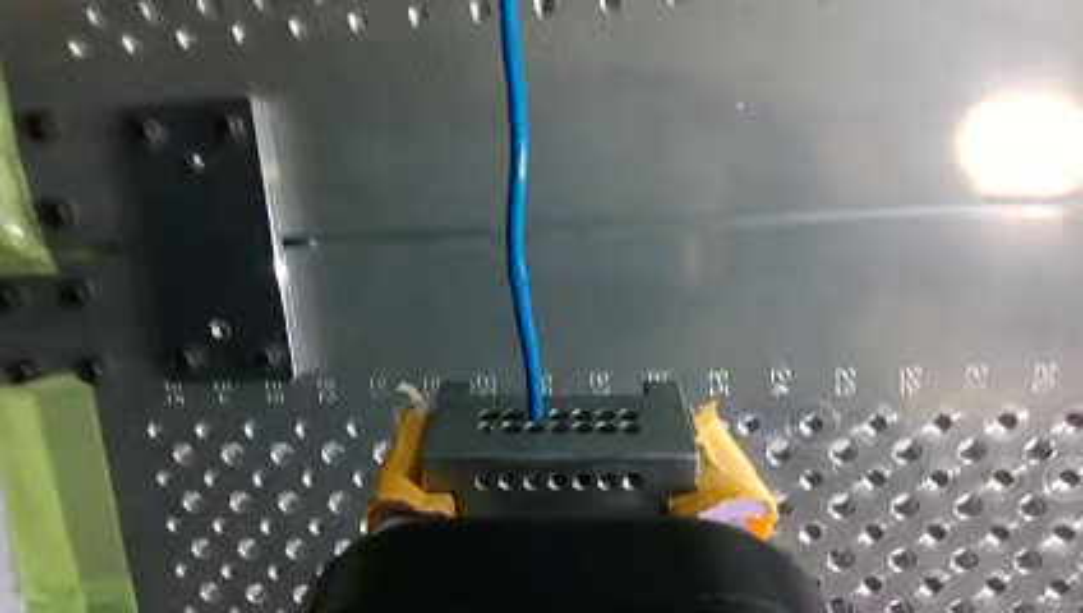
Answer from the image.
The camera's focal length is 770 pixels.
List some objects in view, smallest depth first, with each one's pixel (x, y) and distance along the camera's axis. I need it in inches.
1. black metal plate: [210, 243], 10.5 in
2. green tape: [24, 251], 11.1 in
3. green tape: [54, 476], 12.0 in

